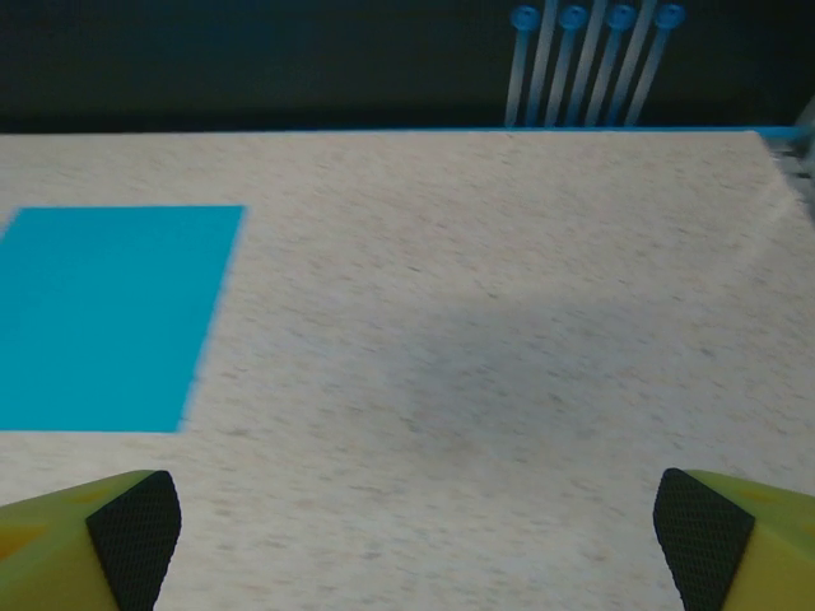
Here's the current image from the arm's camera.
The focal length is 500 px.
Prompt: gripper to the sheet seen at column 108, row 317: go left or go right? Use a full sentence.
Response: To bring the tool in line with the sheet seen at column 108, row 317, nudge it left.

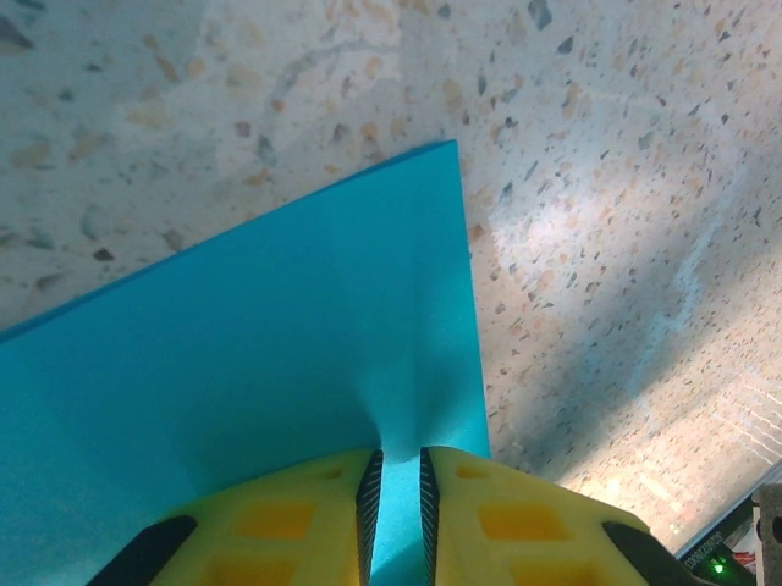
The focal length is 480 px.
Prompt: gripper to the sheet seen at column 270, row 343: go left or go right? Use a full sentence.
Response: To bring the tool in line with the sheet seen at column 270, row 343, nudge it left.

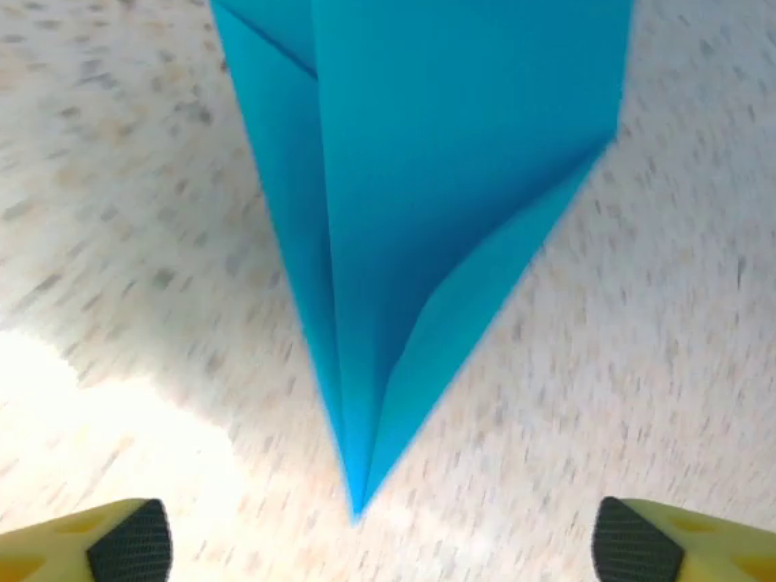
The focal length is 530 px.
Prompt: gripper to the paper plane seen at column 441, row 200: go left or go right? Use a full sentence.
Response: To bring the tool in line with the paper plane seen at column 441, row 200, nudge it right.

